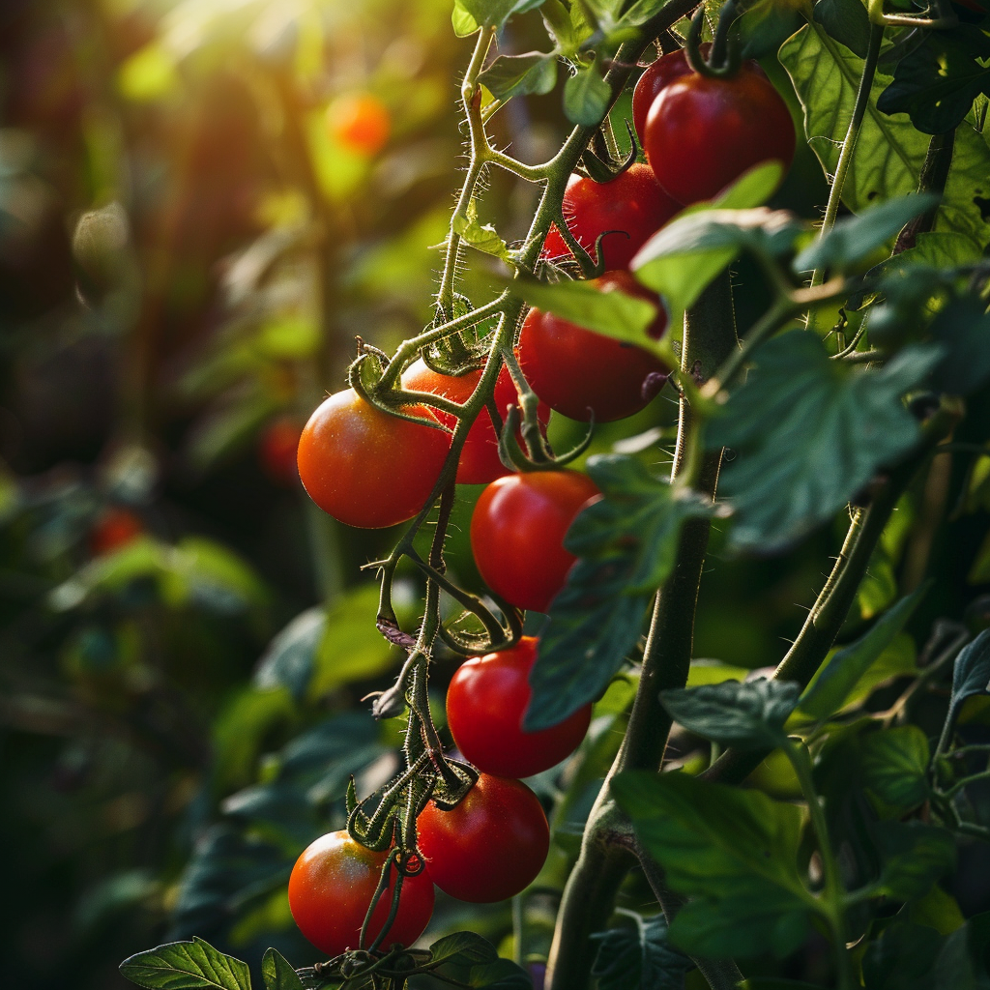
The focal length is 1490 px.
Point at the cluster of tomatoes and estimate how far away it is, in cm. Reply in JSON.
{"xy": [518, 504], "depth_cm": 31.2}
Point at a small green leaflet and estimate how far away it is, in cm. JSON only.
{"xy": [608, 583], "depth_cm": 27.3}
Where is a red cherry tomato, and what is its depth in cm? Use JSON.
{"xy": [368, 461], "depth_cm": 32.7}
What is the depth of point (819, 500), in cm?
24.5
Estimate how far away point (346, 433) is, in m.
0.331
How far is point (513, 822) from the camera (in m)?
0.342
